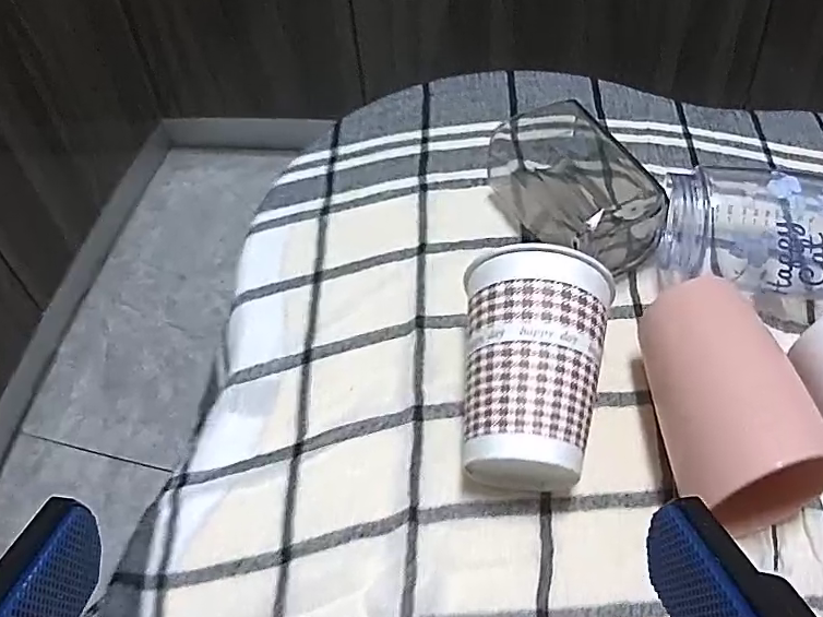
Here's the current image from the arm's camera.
Going straight to the houndstooth paper cup at (532,367) from the pink cup at (737,403), does the wrist move toward the image's right or left side?
a: left
b: right
Answer: a
Starting your eye at the pink cup at (737,403) in the image and moving it to the houndstooth paper cup at (532,367), does your gaze move left or right?
a: left
b: right
Answer: a
